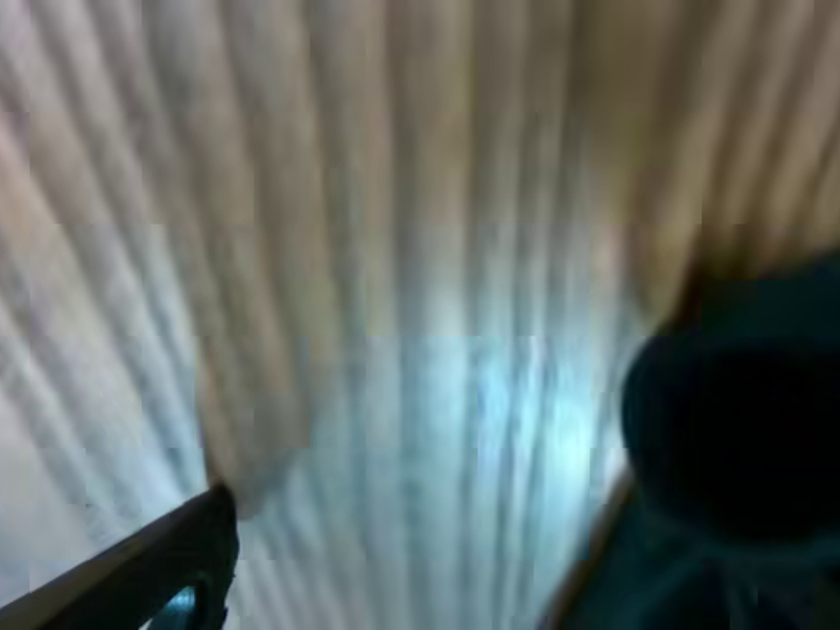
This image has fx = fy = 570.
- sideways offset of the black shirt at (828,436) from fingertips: 4.7 cm right
